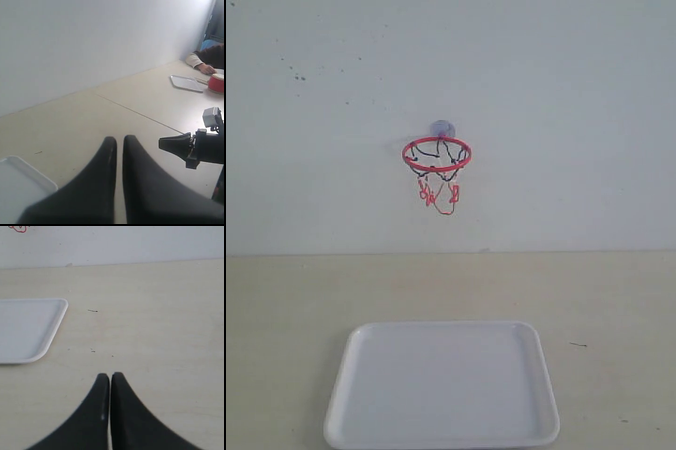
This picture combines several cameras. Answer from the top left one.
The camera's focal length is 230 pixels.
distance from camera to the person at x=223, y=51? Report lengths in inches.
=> 67.8 in
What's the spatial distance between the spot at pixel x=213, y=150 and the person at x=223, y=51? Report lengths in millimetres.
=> 1540 mm
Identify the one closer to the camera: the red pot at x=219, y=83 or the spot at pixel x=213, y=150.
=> The spot at pixel x=213, y=150
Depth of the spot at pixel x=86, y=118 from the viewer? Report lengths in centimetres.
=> 91.0 cm
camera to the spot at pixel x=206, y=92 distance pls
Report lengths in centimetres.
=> 135.4 cm
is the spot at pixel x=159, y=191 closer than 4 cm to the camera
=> No
